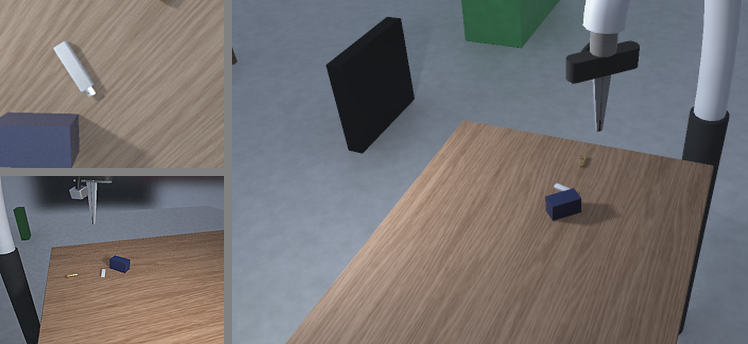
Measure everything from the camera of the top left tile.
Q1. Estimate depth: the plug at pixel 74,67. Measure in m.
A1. It's roughly 0.241 m from the lens.

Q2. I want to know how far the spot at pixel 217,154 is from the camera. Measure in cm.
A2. Around 25.3 cm.

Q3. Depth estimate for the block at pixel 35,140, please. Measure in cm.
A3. Its depth is about 22.2 cm.

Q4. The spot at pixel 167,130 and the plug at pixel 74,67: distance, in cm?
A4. About 9.6 cm.

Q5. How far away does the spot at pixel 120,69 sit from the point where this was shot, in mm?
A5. The spot at pixel 120,69 sits about 246 mm away.

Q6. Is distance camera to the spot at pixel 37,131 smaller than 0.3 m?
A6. Yes.

